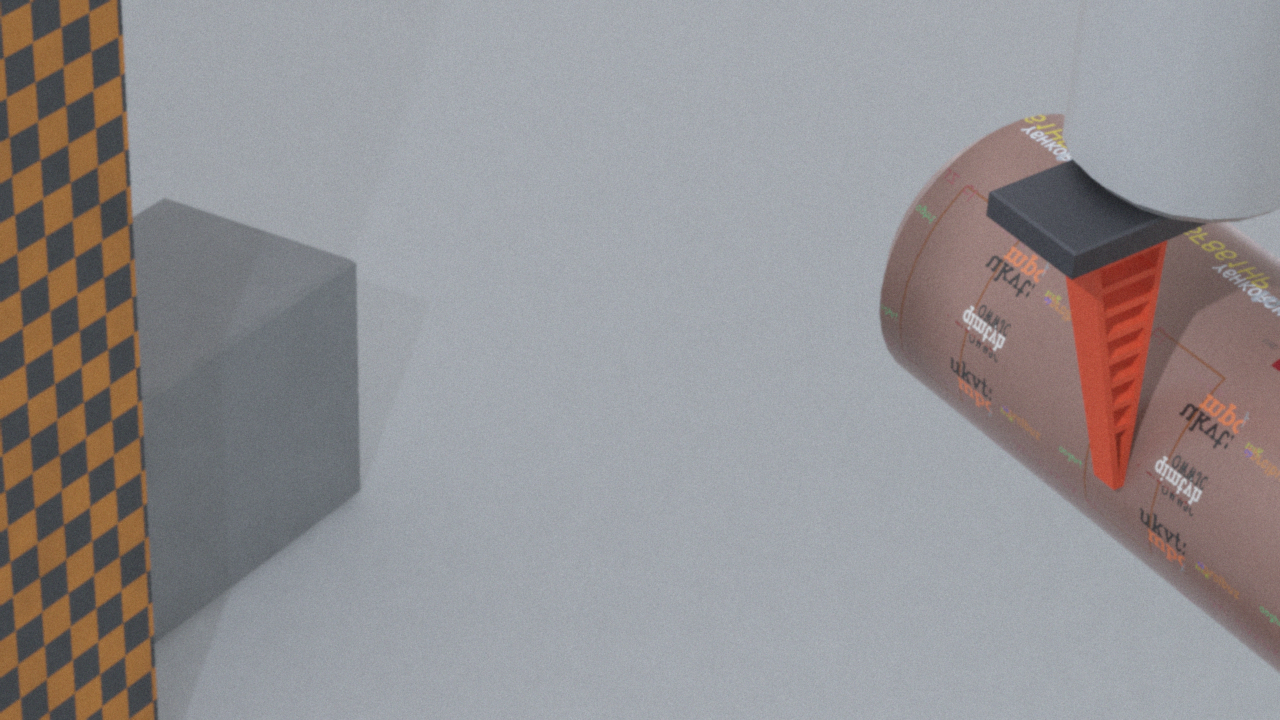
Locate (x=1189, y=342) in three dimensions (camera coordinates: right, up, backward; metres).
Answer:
(0.102, 0.003, -0.697)

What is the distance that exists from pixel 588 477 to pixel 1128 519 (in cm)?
218.6

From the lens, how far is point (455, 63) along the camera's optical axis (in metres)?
3.53

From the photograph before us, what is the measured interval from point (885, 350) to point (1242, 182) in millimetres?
2429

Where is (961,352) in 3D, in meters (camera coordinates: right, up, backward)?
(0.063, 0.001, -0.733)

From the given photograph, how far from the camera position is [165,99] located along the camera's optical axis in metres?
3.44

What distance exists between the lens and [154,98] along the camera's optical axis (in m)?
3.45

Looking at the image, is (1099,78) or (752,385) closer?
(1099,78)

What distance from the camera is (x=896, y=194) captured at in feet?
10.87

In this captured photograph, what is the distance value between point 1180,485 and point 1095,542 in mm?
2149

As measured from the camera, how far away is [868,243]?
3231 millimetres

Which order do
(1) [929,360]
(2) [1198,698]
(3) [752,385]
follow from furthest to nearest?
(3) [752,385] > (2) [1198,698] > (1) [929,360]

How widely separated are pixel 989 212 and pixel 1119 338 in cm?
4.2

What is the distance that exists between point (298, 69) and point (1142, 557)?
111.88 inches

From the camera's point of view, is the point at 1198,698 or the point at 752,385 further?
the point at 752,385

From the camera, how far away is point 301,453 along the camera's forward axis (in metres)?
2.77

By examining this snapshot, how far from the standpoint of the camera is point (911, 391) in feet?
9.88

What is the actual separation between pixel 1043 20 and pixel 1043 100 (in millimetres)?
179

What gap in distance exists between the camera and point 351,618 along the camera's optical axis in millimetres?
2712

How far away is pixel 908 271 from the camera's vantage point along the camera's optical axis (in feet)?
2.43

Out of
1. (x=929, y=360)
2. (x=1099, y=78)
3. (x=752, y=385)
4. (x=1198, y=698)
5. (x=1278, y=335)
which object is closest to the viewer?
(x=1099, y=78)

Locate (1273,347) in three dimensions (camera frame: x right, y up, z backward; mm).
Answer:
(117, 2, -691)
